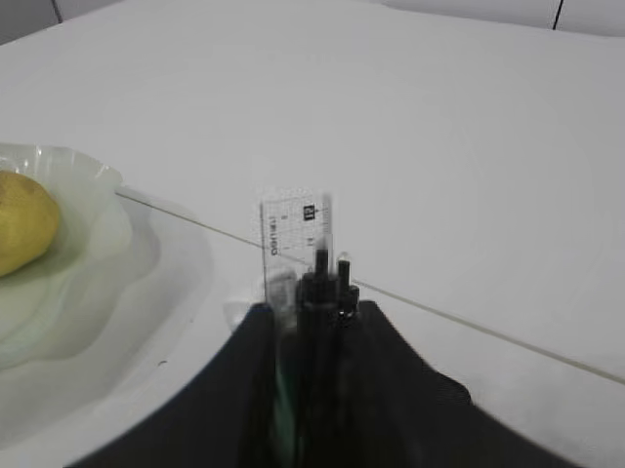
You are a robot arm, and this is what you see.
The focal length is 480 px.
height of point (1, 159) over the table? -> 0.050 metres
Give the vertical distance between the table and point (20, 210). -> 0.050 metres
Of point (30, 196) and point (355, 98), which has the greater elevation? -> point (30, 196)
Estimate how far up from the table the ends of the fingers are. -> 0.139 metres
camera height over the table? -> 0.236 metres
